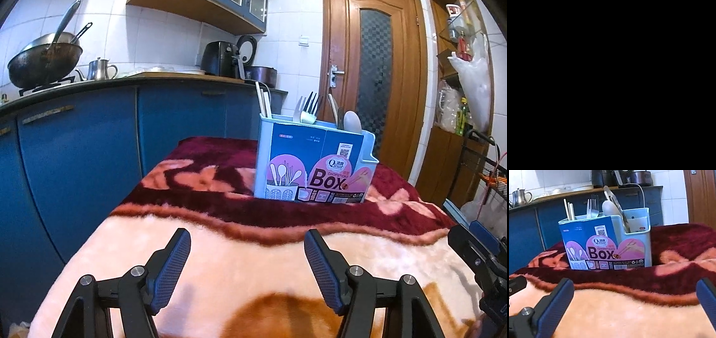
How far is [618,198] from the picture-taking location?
3.457ft

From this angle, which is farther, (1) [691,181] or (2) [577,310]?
(1) [691,181]

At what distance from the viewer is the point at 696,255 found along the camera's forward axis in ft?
1.011

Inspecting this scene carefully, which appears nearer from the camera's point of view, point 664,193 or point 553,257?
point 553,257

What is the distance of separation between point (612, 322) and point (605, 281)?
104 mm

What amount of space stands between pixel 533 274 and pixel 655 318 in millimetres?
312

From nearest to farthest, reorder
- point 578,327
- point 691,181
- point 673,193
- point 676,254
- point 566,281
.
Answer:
point 566,281 → point 578,327 → point 676,254 → point 691,181 → point 673,193

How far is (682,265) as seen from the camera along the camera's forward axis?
0.848 feet

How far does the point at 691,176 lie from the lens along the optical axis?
1140mm

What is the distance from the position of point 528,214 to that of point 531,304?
57.4 centimetres

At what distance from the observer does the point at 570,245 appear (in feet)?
1.049

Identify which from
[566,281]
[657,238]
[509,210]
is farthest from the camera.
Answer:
[509,210]

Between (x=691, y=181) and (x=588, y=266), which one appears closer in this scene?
(x=588, y=266)

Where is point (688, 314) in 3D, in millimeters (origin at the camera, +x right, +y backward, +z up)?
(86, -156, -74)

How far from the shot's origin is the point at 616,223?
0.269 meters

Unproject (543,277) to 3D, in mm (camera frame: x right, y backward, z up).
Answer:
(-161, -329, -56)

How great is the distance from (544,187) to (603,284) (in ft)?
3.944

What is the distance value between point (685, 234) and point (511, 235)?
2.398 feet

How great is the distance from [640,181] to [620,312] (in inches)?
54.90

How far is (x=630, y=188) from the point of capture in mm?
1114

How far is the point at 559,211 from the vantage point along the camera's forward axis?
2.536 feet

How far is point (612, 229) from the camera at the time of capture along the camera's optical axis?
0.271 m

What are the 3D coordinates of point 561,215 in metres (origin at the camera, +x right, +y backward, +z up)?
(-0.284, -0.783, 0.202)
